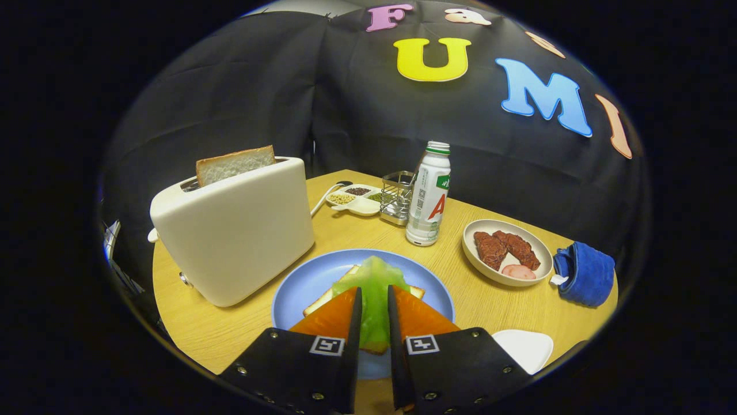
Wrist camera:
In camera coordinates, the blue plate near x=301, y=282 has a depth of 0.217 m.
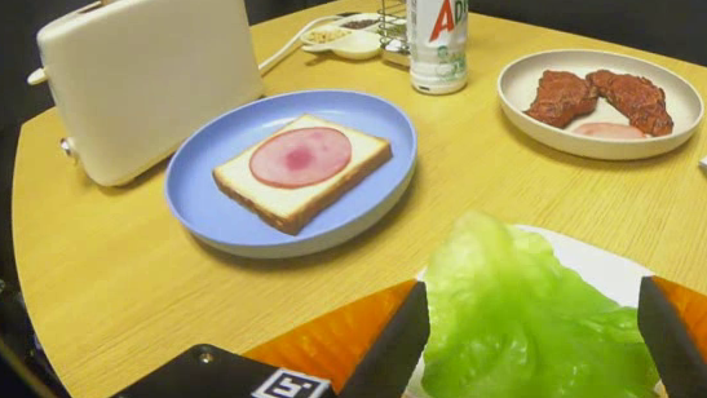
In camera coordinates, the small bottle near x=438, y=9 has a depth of 0.377 m.
